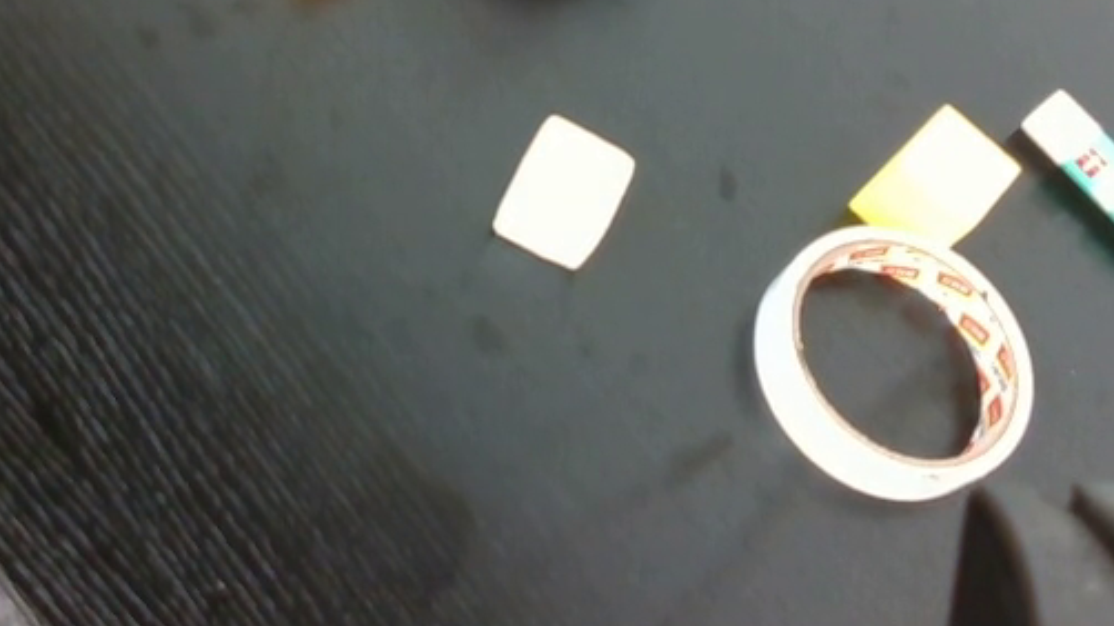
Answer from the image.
**Please report the distance between the lens and the glue stick at 1057,127. (Unit: inches) Number only.**
21.7

**how wide would u say the tape roll at 924,267 is
(Unit: inches) Number only.**
3.8

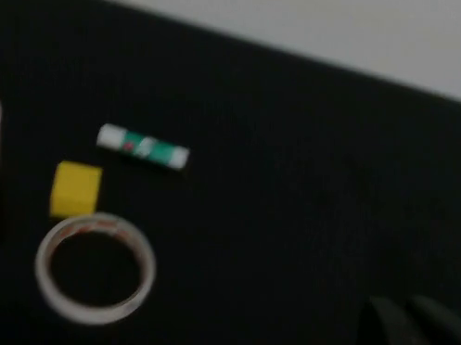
**Please report the distance between the lens and the tape roll at 100,222. (Unit: inches) Number only.**
19.6

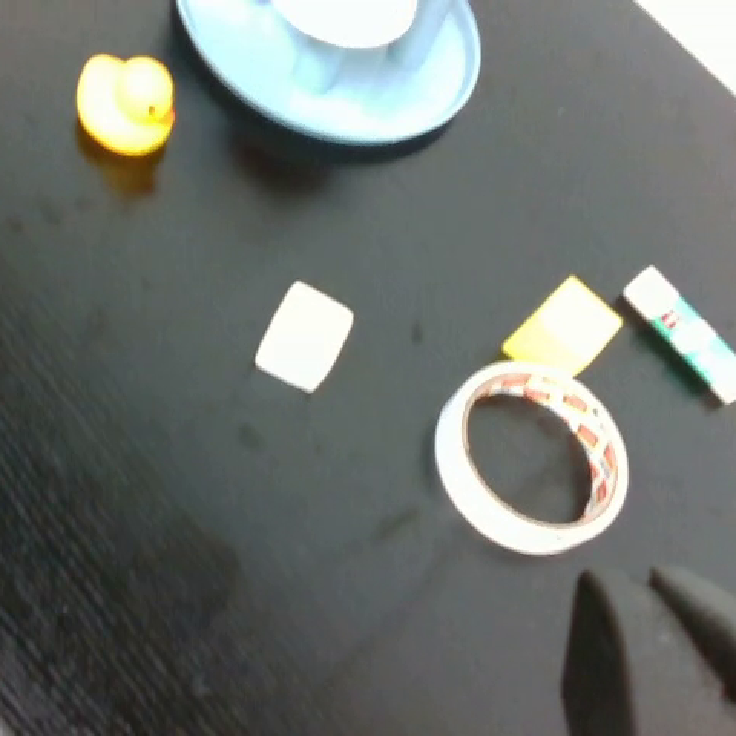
**Please report the distance between the lens and the tape roll at 531,382. (Unit: inches) Number only.**
19.4

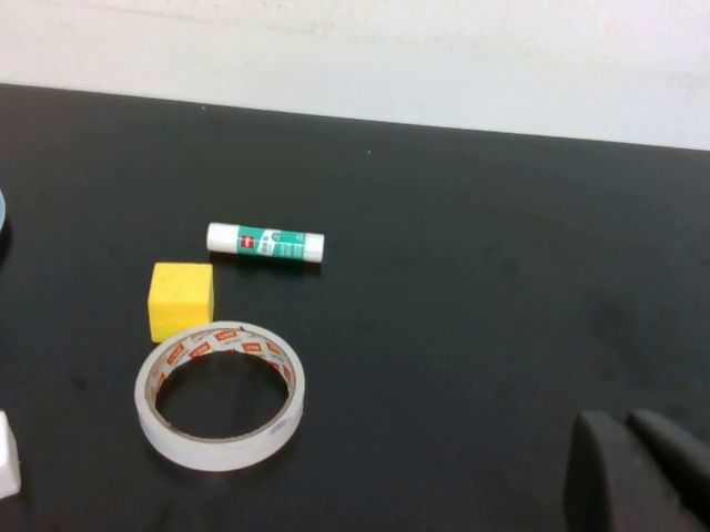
**Please report the distance between the lens and the glue stick at 225,238. (Unit: inches) Number only.**
19.9

